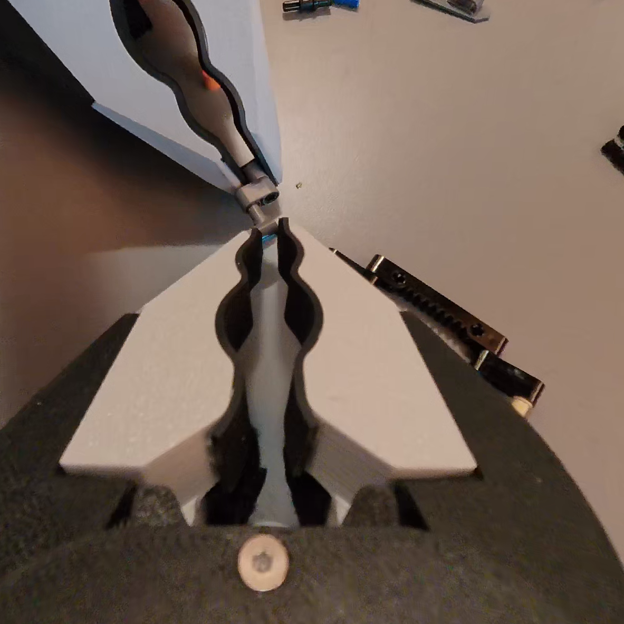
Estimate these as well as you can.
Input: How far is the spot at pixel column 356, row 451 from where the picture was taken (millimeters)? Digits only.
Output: 70
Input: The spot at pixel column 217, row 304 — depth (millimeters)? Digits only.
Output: 94
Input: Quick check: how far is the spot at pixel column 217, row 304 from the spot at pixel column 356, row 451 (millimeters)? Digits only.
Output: 44
